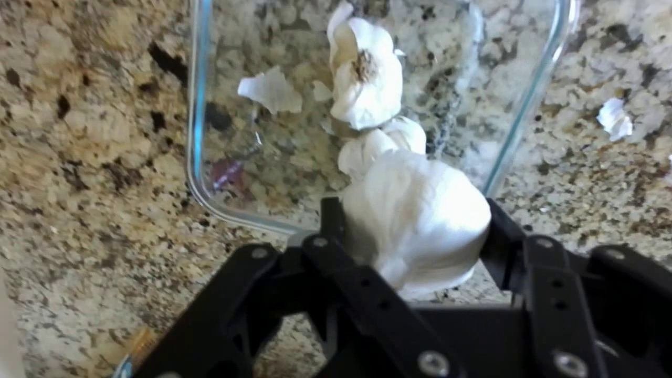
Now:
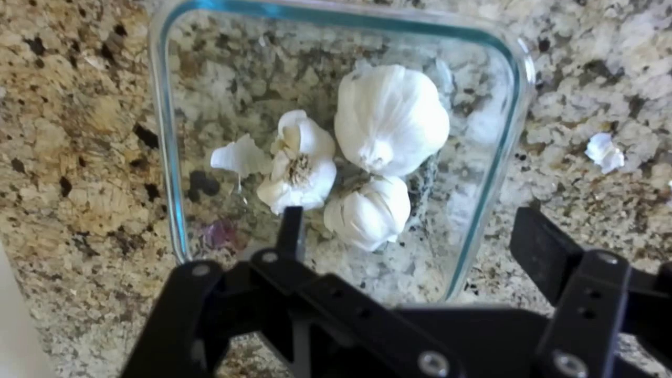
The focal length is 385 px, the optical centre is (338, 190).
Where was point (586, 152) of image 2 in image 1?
[597, 117]
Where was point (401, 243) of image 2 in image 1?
hidden
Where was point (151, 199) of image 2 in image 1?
[155, 130]
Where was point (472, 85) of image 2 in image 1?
[502, 34]
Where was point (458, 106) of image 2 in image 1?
[484, 58]
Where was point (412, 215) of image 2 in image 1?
hidden
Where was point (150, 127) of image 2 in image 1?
[167, 48]
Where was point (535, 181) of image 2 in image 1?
[547, 144]
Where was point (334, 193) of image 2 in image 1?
[351, 136]
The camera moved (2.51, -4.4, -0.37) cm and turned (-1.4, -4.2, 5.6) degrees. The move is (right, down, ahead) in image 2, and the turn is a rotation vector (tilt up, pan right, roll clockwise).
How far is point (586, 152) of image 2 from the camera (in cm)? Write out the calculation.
Same point in image 1: (597, 117)
Lens distortion: small
With the camera's turn undone = (597, 117) rotated by (1.4, 4.2, -5.6) degrees = (632, 75)
Disparity in y = 75 - 152 = -77 px
Pixels from centre = 75 - 190 = -115 px
Depth = (focal length * move down - pixels from centre * move ahead) / disparity = (385 * (-4.4) - (-115) * (-0.37)) / (-77) = (-1694 - 42.55) / (-77) = -1736.55 / (-77) = 22.6 cm
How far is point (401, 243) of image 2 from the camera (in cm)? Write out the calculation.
Same point in image 1: hidden, so can't triangulate
Depth ≈ 27.3 cm
